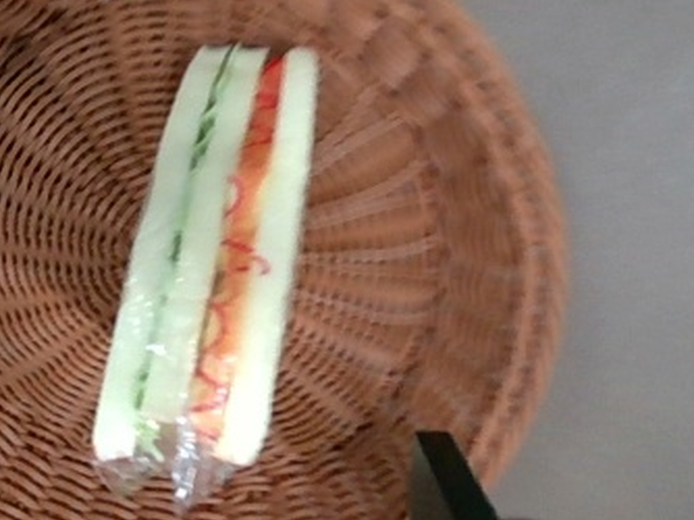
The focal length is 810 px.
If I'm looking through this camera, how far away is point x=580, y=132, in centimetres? approximately 33.2 cm
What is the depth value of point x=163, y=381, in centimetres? approximately 23.3 cm
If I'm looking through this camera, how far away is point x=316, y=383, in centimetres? approximately 35.5 cm
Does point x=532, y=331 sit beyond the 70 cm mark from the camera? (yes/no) no
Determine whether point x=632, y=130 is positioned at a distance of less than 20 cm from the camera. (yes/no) no
